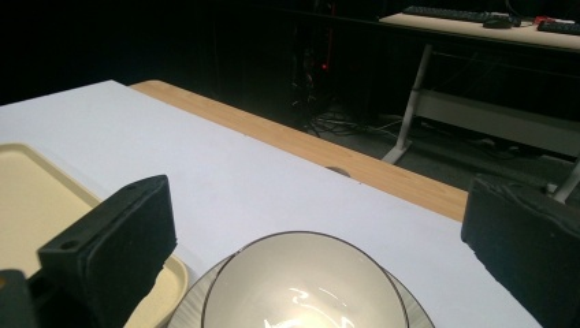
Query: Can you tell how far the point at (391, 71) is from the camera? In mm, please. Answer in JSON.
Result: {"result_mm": 1615}
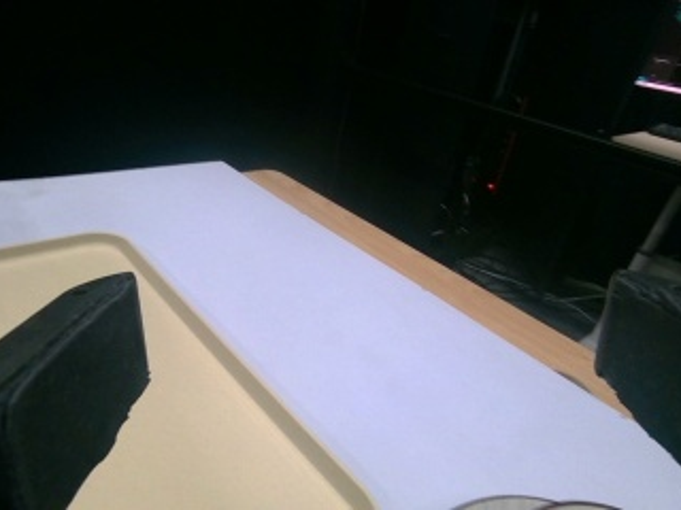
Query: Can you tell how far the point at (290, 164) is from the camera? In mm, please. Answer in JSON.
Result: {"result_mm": 1335}
